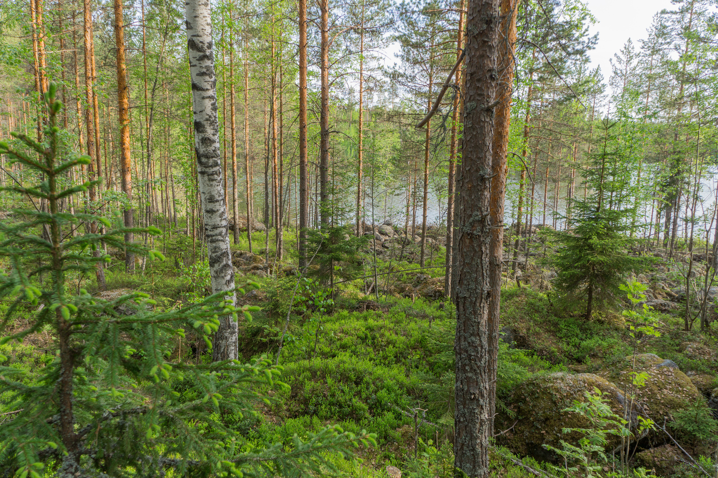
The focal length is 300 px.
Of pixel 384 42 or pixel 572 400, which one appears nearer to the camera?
pixel 572 400

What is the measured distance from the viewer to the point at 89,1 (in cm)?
931

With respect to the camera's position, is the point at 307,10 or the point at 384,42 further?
the point at 384,42

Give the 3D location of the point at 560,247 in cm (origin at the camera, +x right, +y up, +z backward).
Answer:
(651, -28, -957)

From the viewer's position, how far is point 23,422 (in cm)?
116

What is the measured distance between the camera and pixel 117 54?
8.99 m

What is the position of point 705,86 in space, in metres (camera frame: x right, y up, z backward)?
(11.50, 5.07, -9.85)

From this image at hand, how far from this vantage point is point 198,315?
1.29m

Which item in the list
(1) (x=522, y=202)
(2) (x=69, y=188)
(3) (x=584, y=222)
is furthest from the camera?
(1) (x=522, y=202)

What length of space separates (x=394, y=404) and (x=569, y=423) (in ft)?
8.90

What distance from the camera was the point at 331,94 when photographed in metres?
11.1

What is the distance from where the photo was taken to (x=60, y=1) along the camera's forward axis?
10492 millimetres

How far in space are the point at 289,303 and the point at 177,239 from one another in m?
5.92

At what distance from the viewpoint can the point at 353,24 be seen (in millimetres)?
11375

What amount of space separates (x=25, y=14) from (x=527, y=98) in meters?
13.9

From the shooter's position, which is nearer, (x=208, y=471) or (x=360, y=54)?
(x=208, y=471)

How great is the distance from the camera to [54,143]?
123 cm

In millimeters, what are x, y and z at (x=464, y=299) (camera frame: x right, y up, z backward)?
(1126, -641, -3158)

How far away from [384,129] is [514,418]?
1988 centimetres

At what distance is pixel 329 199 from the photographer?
9164 millimetres

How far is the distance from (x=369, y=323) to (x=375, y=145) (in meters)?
12.3

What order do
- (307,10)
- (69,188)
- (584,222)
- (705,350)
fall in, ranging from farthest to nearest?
(307,10)
(584,222)
(705,350)
(69,188)

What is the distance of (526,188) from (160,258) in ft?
50.4
